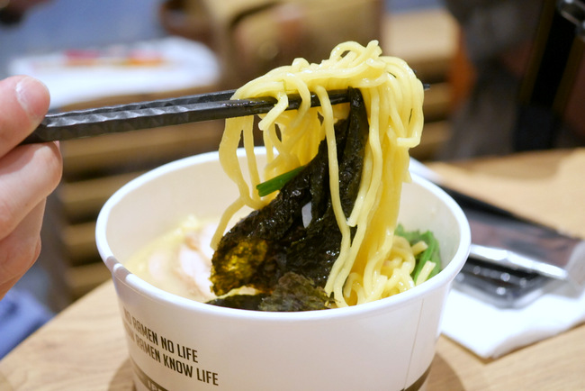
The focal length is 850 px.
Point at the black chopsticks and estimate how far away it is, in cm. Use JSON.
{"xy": [162, 113], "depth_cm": 33.5}
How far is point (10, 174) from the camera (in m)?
0.315
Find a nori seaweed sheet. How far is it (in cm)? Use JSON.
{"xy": [285, 227], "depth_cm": 37.9}
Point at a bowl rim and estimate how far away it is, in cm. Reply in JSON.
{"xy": [260, 314], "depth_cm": 31.3}
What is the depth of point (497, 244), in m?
0.464
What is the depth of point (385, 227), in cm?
39.1
